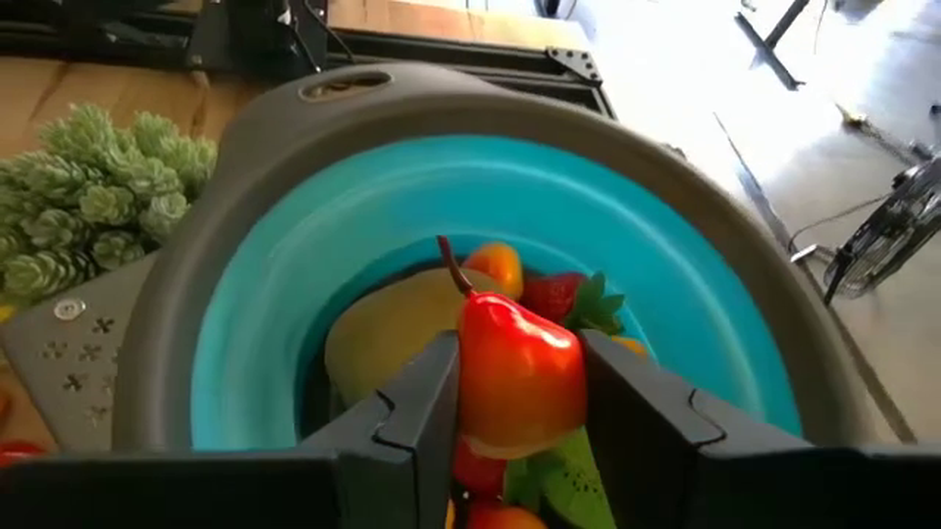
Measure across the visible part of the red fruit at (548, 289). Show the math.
Actual size ≈ 2.3 cm
Edge pixels: (526, 279), (574, 301)
Size in pixels = √((574 - 526)² + (301 - 279)²) = 53 px
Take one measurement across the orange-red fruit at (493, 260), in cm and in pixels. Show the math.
Actual size ≈ 2.3 cm
Edge pixels: (476, 250), (523, 280)
Size in pixels = √((523 - 476)² + (280 - 250)²) = 56 px
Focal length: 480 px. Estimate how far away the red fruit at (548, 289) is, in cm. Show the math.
Depth = focal length · actual size / size in pixels = 480 · 2.3 / 53 = 20.8 cm
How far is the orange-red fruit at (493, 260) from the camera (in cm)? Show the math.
Depth = focal length · actual size / size in pixels = 480 · 2.3 / 56 = 19.7 cm
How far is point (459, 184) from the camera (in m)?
0.194
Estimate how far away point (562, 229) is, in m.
0.204
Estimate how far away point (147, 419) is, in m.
0.096
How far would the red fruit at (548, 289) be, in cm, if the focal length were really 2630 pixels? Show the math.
Depth = focal length · actual size / size in pixels = 2630 · 2.3 / 53 = 114.1 cm
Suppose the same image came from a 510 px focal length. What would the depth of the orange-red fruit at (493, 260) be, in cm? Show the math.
Depth = focal length · actual size / size in pixels = 510 · 2.3 / 56 = 20.9 cm
